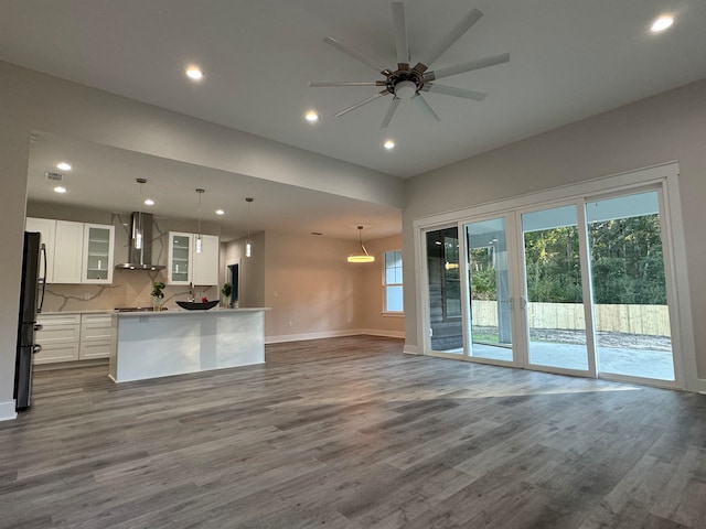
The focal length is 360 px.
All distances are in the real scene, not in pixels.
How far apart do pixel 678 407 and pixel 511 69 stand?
353 centimetres

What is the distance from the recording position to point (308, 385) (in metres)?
4.36

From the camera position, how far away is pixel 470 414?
3191 mm

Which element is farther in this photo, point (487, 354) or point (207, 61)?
point (487, 354)

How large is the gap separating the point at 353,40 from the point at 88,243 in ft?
19.0

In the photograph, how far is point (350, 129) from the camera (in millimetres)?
4801

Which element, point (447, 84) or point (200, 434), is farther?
point (447, 84)

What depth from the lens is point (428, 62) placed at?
292 centimetres

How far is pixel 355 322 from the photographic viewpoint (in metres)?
10.5

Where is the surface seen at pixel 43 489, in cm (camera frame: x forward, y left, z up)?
(202, 172, -125)

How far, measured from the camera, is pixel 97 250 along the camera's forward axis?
6.44 metres

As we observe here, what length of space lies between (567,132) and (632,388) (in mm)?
3216

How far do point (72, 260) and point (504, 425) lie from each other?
6911 millimetres

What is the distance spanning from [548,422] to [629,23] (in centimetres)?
335

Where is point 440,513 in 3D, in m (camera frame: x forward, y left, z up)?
(1.76, -0.42, -1.21)

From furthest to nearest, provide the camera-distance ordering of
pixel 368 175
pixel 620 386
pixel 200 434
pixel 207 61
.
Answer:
pixel 368 175 > pixel 620 386 > pixel 207 61 > pixel 200 434

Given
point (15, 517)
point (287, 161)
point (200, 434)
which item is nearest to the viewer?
point (15, 517)

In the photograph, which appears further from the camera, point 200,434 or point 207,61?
point 207,61

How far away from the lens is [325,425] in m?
2.98

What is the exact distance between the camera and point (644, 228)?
168 inches

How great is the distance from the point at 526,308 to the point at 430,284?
1.79 meters

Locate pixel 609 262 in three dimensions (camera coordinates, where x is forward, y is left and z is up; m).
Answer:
(4.50, -3.18, 0.02)

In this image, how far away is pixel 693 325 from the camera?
381cm
